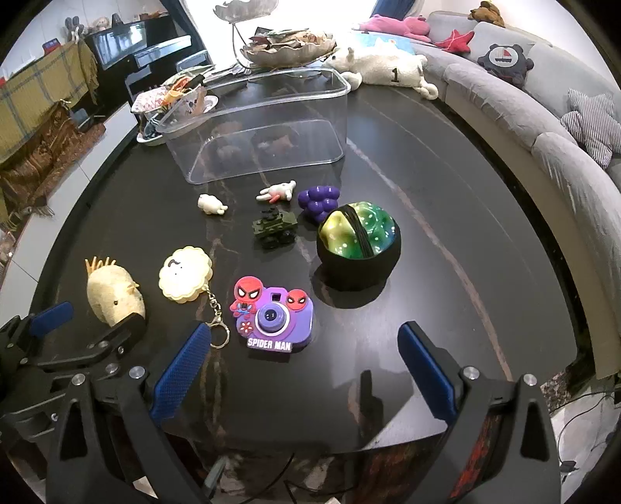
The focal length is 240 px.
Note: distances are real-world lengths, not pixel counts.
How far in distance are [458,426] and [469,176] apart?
1.063ft

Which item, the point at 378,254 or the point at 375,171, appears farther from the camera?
the point at 375,171

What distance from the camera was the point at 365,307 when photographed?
18.1cm

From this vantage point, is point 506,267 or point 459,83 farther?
point 459,83

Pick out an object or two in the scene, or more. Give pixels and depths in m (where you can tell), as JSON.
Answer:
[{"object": "clear plastic box", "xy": [264, 132]}, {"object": "fuzzy yellow chick toy", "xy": [113, 293], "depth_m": 0.158}, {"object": "pale yellow flower-shaped keychain", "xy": [185, 274], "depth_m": 0.198}, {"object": "small green toy tank", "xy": [274, 229], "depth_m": 0.206}]

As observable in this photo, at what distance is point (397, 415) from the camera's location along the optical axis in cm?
13.0

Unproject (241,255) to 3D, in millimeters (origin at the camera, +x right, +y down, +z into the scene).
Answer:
(-59, 3, 220)

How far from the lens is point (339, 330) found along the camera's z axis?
6.80 inches

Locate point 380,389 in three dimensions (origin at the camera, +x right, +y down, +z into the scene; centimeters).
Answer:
(5.4, 9.7, 14.3)

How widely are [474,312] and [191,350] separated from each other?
0.209 meters

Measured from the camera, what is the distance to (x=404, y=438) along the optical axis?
0.389ft

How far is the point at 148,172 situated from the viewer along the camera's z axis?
344 mm

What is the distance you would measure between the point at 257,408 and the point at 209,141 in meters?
0.270

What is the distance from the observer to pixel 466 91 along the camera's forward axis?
2.345 feet

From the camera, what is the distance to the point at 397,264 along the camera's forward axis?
0.198m

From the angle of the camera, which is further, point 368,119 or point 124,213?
point 368,119

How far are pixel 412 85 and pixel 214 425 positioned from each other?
725 millimetres

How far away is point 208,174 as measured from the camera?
0.284 m
